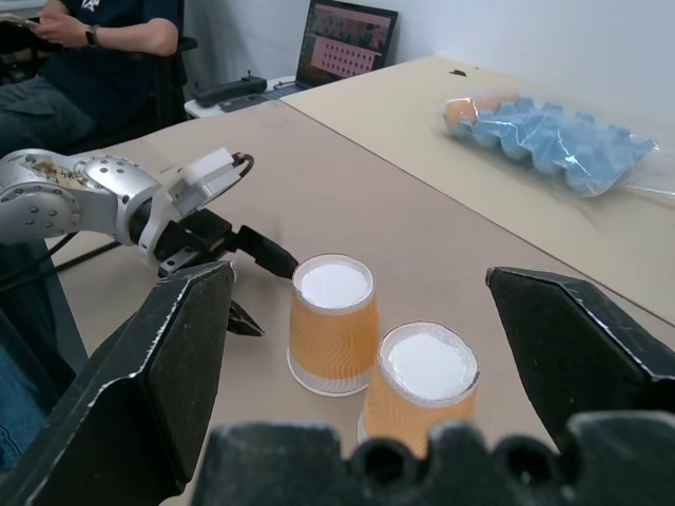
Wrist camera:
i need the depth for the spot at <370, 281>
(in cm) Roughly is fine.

~27 centimetres.

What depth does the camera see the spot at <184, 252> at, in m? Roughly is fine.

~0.32 metres.

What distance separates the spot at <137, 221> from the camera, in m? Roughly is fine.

~0.33 metres.

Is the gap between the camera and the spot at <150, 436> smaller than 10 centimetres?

Yes.

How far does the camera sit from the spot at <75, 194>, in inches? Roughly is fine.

~12 inches.

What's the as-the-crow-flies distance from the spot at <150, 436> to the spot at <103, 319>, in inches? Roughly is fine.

~13 inches.

